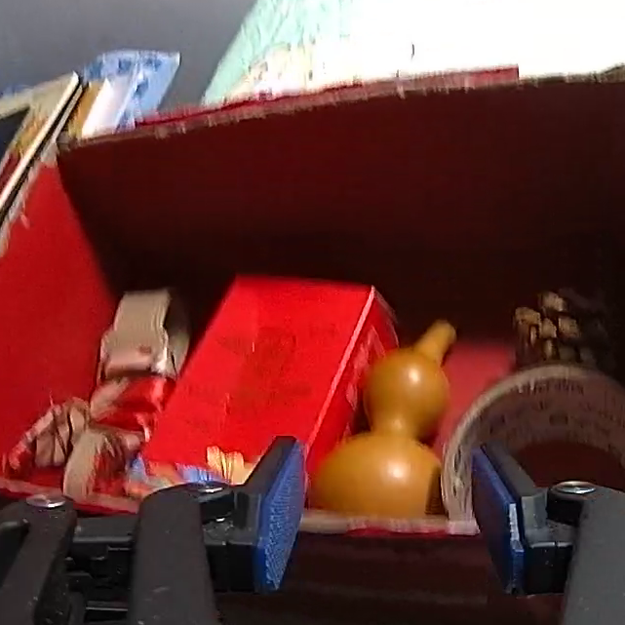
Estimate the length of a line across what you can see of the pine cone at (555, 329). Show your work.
Real span ≈ 4.6 cm
Edges: (514, 326), (609, 333)
Span in pixels = √((609 − 514)² + (333 − 326)²) = 95 px
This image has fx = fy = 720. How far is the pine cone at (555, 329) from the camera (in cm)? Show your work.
Depth = focal length × real span / span in pixels = 720 × 4.6 / 95 = 34.9 cm
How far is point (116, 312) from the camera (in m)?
0.406
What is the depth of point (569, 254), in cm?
39.3
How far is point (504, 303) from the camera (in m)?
0.388
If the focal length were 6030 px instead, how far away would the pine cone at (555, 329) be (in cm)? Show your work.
Depth = focal length × real span / span in pixels = 6030 × 4.6 / 95 = 292.0 cm
